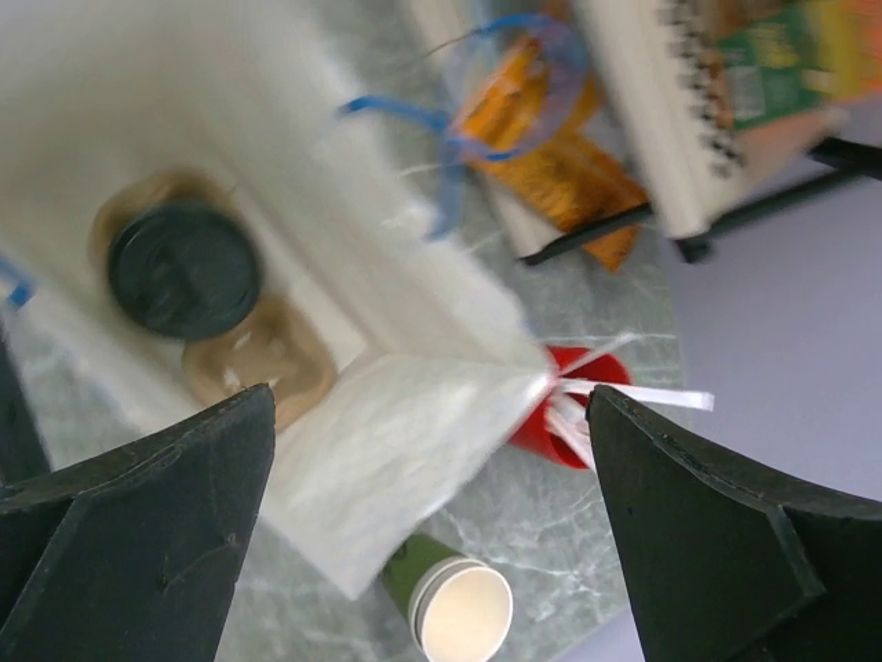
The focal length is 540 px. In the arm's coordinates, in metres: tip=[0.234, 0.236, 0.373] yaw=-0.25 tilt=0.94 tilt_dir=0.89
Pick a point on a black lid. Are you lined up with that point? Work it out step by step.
Black lid: at (185, 276)
Where the gripper would land, going straight down: (244, 331)
Gap right in the picture ≈ -0.051 m
Gap up in the picture ≈ 0.042 m
Picture right, in the arm's axes = (cos(yaw), sin(yaw)) = (cos(-0.25), sin(-0.25)) = (0.969, -0.247)
Picture up, in the arm's axes = (-sin(yaw), cos(yaw)) = (0.247, 0.969)
Move = gap right × picture right + gap up × picture up = -0.051 × (0.969, -0.247) + 0.042 × (0.247, 0.969) = (-0.039, 0.053) m
New position = tip + move = (0.234, 0.236) + (-0.039, 0.053) = (0.195, 0.289) m
Length of the move = √((-0.039)² + 0.053²) = 0.066 m
Lined up (within 0.02 m)? 0.066 ≥ 0.02, so no
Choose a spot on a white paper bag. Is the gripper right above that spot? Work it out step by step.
White paper bag: at (120, 90)
Where the gripper would land, going straight down: (244, 331)
Gap right in the picture ≈ -0.085 m
Gap up in the picture ≈ 0.168 m
Picture right, in the arm's axes = (cos(yaw), sin(yaw)) = (cos(-0.25), sin(-0.25)) = (0.969, -0.247)
Picture up, in the arm's axes = (-sin(yaw), cos(yaw)) = (0.247, 0.969)
Move = gap right × picture right + gap up × picture up = -0.085 × (0.969, -0.247) + 0.168 × (0.247, 0.969) = (-0.041, 0.184) m
New position = tip + move = (0.234, 0.236) + (-0.041, 0.184) = (0.193, 0.420) m
Length of the move = √((-0.041)² + 0.184²) = 0.189 m
Lined up (within 0.02 m)? 0.189 ≥ 0.02, so no
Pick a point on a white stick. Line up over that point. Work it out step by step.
White stick: at (659, 396)
Where the gripper would land, going straight down: (244, 331)
Gap right in the picture ≈ 0.309 m
Gap up in the picture ≈ -0.056 m
Picture right, in the arm's axes = (cos(yaw), sin(yaw)) = (cos(-0.25), sin(-0.25)) = (0.969, -0.247)
Picture up, in the arm's axes = (-sin(yaw), cos(yaw)) = (0.247, 0.969)
Move = gap right × picture right + gap up × picture up = 0.309 × (0.969, -0.247) + (-0.056) × (0.247, 0.969) = (0.286, -0.131) m
New position = tip + move = (0.234, 0.236) + (0.286, -0.131) = (0.520, 0.105) m
Length of the move = √(0.286² + (-0.131)²) = 0.315 m
Lined up to begin with (within 0.02 m)? 0.315 ≥ 0.02, so no
